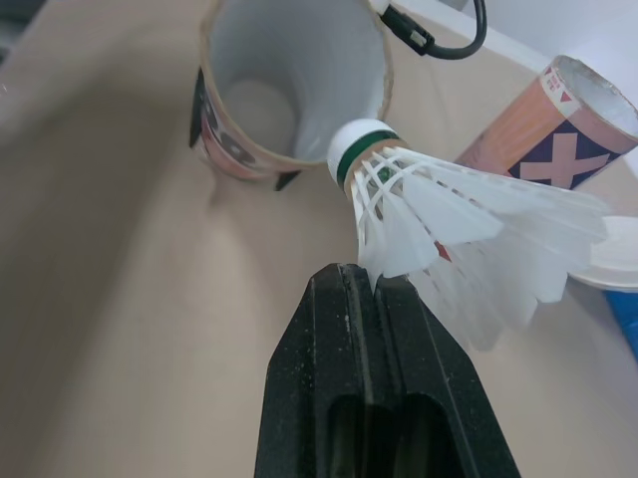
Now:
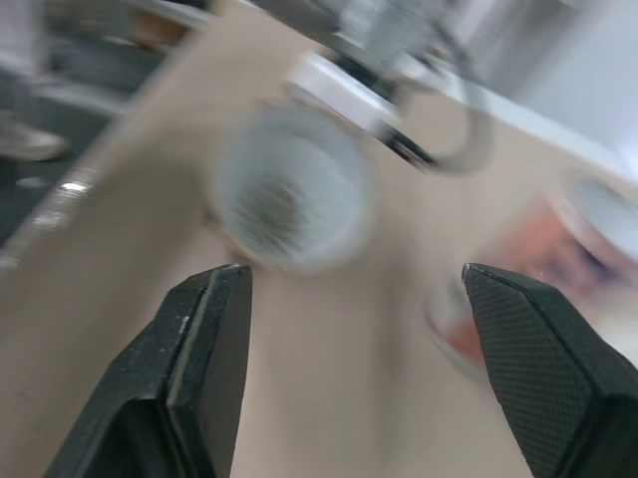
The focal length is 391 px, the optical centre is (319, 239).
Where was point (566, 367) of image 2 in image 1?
on the gripper
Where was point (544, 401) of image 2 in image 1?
on the gripper
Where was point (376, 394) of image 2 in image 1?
hidden
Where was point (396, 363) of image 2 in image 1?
hidden
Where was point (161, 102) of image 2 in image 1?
[74, 15]
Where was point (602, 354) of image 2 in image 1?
on the gripper
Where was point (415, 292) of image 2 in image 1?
hidden
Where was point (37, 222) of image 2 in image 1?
out of view
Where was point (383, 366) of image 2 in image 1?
hidden
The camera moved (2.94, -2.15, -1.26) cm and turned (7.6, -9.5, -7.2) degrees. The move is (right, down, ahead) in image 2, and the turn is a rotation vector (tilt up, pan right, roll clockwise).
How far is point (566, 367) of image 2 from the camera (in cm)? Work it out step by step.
Same point in image 1: it moves with the camera, so can't triangulate
Depth by eye: about 6.2 cm
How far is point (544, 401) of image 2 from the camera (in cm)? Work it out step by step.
Same point in image 1: it moves with the camera, so can't triangulate
Depth by eye: about 6.7 cm
